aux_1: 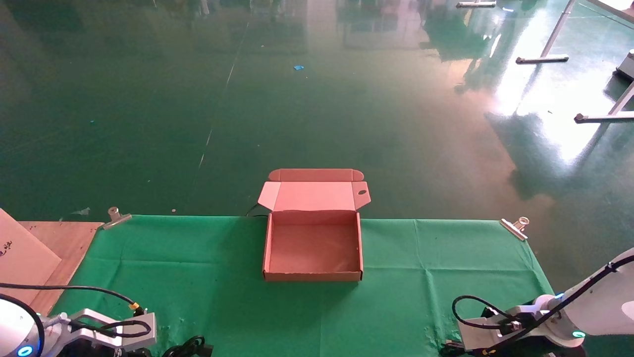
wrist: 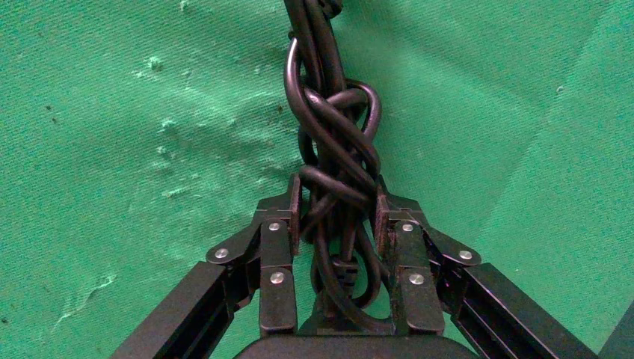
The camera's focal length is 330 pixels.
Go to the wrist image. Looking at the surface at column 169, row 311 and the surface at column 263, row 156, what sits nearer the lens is the surface at column 169, row 311.
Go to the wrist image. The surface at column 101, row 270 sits 174 mm from the camera.
